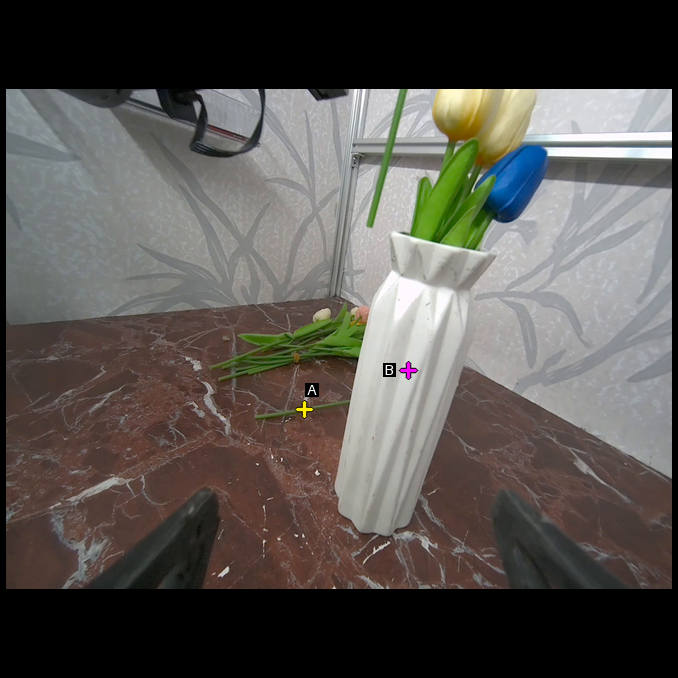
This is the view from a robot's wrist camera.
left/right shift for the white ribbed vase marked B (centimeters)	right by 4.1
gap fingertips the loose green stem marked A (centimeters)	30.6
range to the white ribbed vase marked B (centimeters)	19.3
